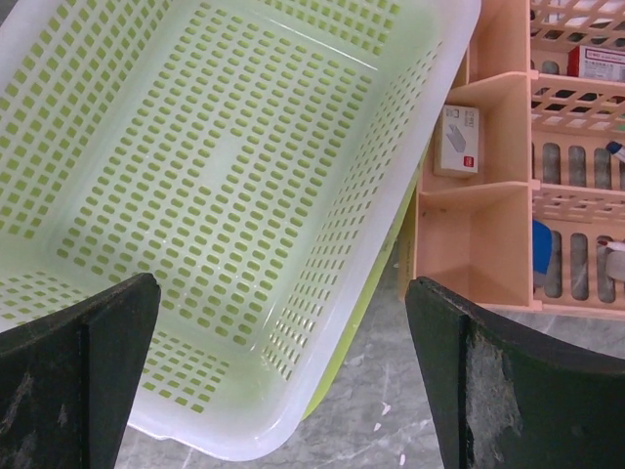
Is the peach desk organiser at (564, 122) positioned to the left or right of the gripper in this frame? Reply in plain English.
It's right for the peach desk organiser at (564, 122).
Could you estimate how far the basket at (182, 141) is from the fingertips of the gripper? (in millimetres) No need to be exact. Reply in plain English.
Close to 245 mm.
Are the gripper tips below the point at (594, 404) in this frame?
No.
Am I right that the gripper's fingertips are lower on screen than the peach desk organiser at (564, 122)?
Yes.
